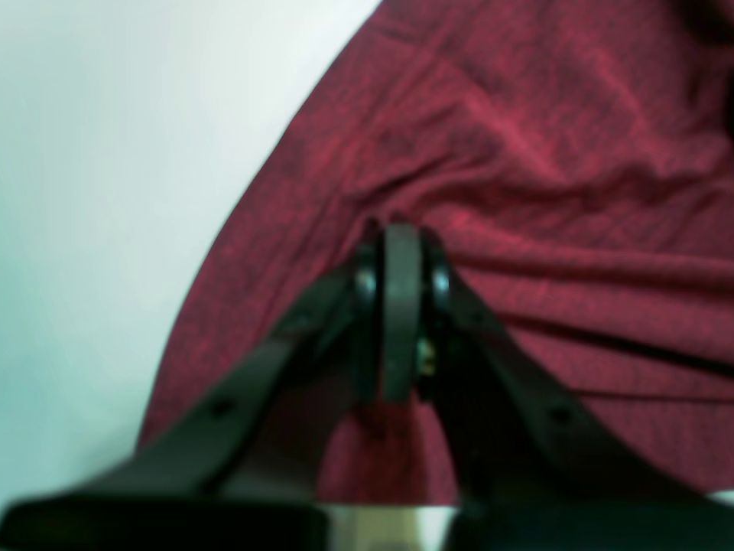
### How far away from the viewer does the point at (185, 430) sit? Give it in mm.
63 millimeters

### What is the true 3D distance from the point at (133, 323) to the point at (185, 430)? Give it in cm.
6.6 centimeters

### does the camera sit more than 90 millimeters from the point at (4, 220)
yes

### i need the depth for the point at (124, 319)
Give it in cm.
11.7 centimeters

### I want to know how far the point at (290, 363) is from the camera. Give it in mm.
77 millimeters

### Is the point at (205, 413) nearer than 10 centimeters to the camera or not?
yes

